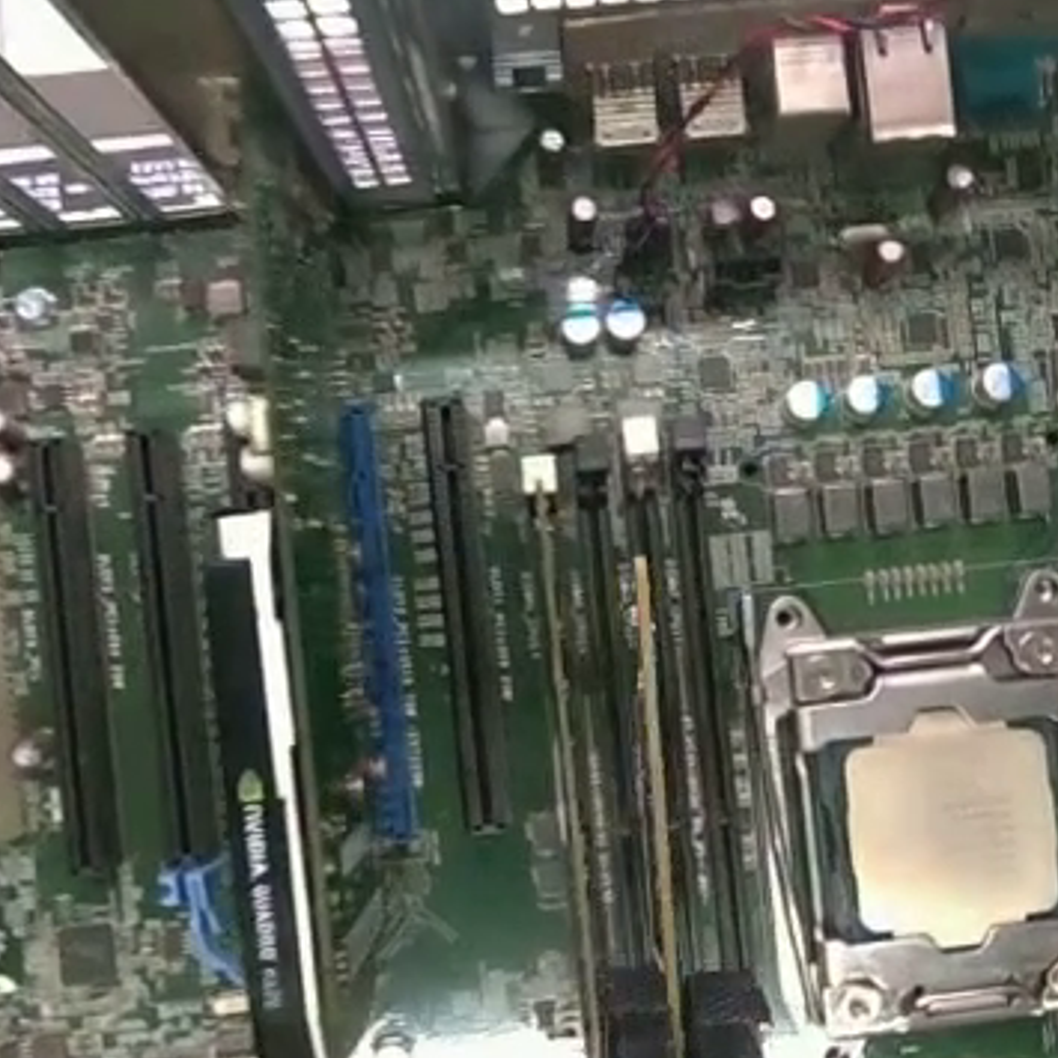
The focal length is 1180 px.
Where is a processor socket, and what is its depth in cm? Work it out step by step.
Position in the image: (955, 874)
Edge pixels: (930, 629), (970, 1021)
Apparent size = sqrt((970 - 930)^2 + (1021 - 629)^2) = 394 px
Actual size ≈ 8.2 cm
Distance from the camera = focal length * actual size / apparent size = 1180 * 8.2 / 394 = 24.6 cm
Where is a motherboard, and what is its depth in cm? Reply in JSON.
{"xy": [391, 627], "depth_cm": 24.6}
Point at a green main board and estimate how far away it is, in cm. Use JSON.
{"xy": [391, 314], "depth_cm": 25.1}
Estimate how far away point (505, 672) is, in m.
0.249
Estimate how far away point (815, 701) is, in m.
0.247
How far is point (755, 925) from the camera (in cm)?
24.8
